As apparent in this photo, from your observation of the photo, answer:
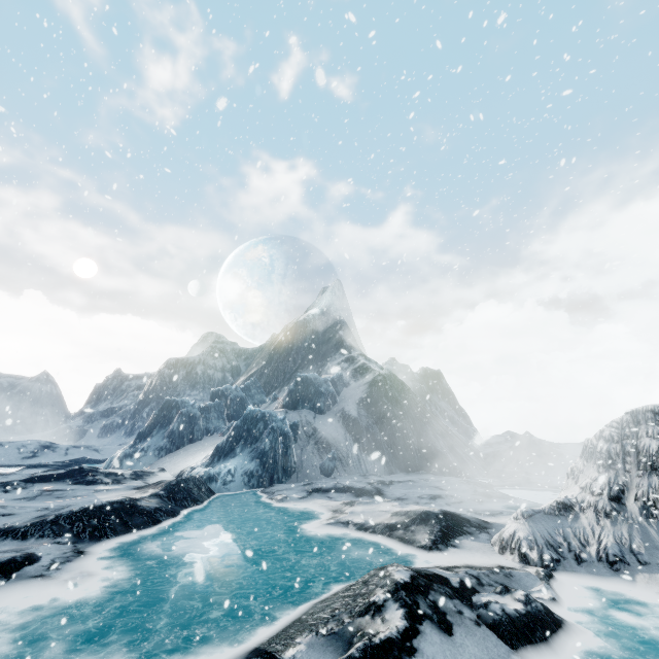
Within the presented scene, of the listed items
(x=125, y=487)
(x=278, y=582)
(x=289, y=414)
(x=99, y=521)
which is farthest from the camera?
(x=289, y=414)

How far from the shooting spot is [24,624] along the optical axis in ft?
22.9

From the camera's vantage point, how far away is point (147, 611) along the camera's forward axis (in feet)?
25.2

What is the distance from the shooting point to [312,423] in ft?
106

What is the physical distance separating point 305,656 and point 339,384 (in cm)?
3447

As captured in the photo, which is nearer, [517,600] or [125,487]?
[517,600]

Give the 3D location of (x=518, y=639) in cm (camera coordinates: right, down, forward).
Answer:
(343, 563, 598)

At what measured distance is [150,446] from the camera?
33438mm

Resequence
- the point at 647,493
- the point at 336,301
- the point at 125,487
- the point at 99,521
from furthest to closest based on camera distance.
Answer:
the point at 336,301 > the point at 125,487 > the point at 99,521 > the point at 647,493

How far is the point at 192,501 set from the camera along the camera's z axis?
1769 centimetres

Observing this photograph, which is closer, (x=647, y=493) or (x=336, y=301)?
(x=647, y=493)

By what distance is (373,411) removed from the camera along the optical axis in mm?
33969

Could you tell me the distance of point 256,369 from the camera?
2082 inches

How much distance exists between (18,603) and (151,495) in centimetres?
971

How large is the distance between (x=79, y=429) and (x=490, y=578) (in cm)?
9025

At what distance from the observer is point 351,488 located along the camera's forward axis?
20391mm

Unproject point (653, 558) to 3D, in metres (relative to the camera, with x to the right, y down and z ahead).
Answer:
(8.88, 6.28, 9.04)

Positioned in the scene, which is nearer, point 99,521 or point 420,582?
point 420,582

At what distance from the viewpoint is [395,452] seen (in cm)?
3039

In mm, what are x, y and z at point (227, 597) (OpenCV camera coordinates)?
(-2582, 6761, 8305)

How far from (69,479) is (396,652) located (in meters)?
24.7

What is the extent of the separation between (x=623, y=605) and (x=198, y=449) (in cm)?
3268

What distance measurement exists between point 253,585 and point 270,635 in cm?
308
